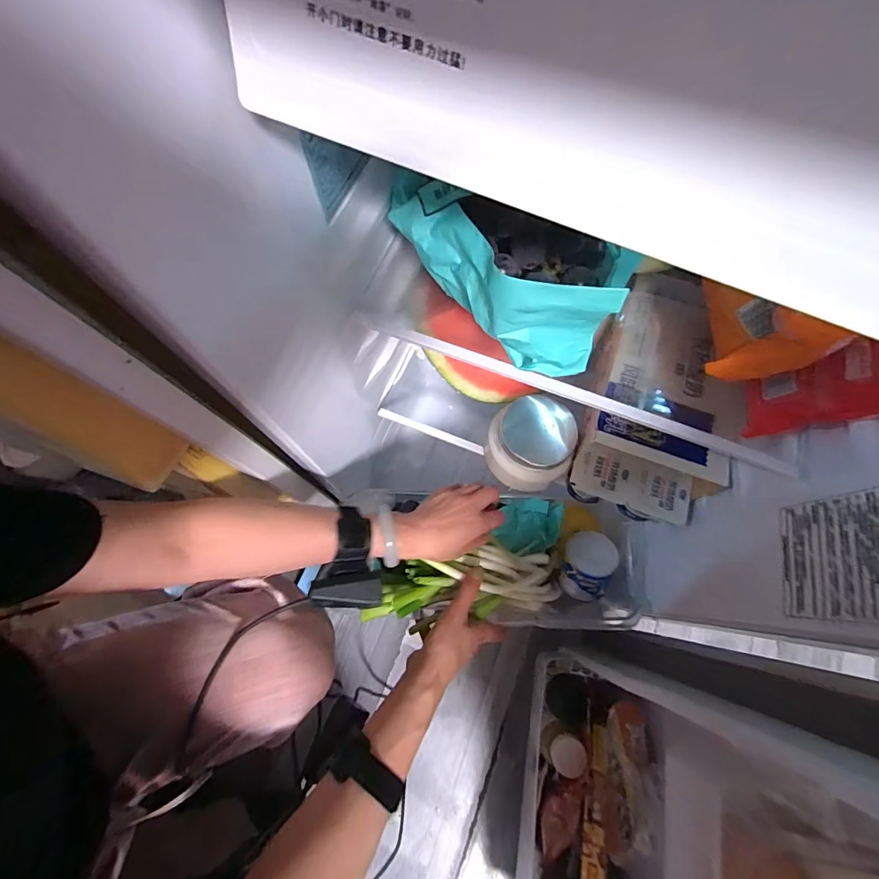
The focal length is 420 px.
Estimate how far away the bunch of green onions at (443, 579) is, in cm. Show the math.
Edges: (360, 615), (557, 585)
True size ≈ 24.1 cm
Size in pixels = √((557 - 360)² + (615 - 585)²) = 199 px
Depth = focal length · true size / size in pixels = 420 · 24.1 / 199 = 50.9 cm
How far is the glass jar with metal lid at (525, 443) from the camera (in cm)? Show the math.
Edges: (531, 395), (531, 492)
True size ≈ 11.1 cm
Size in pixels = 492 - 395 = 97 px
Depth = focal length · true size / size in pixels = 420 · 11.1 / 97 = 48.1 cm
